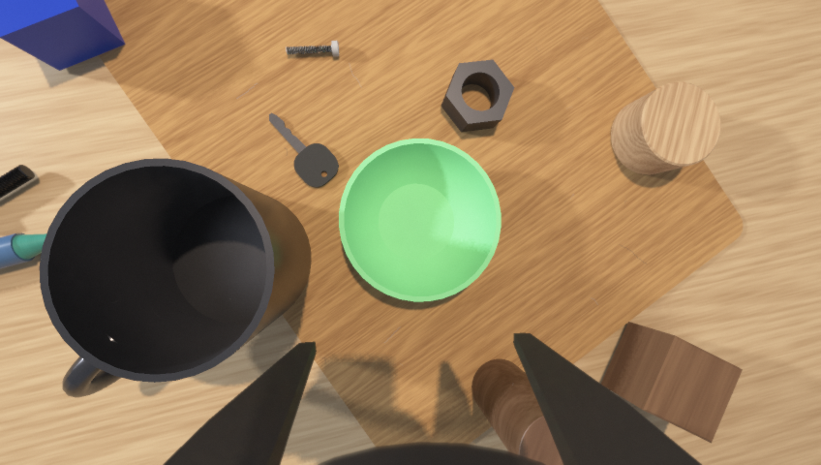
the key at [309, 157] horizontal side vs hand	left
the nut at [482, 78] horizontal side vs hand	right
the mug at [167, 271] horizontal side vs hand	left
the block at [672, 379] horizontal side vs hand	right
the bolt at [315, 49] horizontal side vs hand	left
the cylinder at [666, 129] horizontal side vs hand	right
